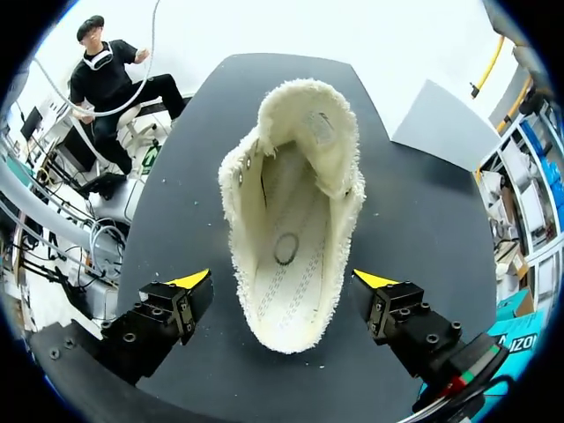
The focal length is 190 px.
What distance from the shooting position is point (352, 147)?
101 millimetres

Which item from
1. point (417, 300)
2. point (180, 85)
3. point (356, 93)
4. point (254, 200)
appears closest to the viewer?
point (417, 300)

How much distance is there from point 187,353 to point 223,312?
0.069 meters

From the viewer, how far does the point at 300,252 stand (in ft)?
0.576

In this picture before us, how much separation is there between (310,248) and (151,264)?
0.590 ft

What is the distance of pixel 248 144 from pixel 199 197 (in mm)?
122

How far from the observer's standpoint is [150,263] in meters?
0.168

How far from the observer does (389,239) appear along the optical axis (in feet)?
0.649

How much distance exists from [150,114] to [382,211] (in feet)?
7.290

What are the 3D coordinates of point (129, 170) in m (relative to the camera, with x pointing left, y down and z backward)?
(1.109, -0.282, -0.987)

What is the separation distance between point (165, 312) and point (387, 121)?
391mm

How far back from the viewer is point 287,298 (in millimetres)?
154

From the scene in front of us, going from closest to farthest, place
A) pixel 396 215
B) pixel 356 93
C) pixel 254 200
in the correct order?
pixel 254 200 → pixel 396 215 → pixel 356 93

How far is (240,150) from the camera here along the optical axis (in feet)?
0.360

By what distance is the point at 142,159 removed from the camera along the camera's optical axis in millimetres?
1151

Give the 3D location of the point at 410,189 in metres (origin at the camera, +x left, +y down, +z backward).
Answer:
(-0.192, -0.029, -0.233)

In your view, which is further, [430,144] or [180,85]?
[180,85]

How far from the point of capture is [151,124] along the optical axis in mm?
1242

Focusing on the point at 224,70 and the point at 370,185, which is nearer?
the point at 370,185

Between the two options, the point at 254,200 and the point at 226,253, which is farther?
the point at 226,253

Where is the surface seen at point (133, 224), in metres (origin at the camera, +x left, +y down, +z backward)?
(0.196, 0.019, -0.185)

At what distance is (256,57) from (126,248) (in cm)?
56.3

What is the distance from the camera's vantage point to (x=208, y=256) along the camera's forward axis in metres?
0.178
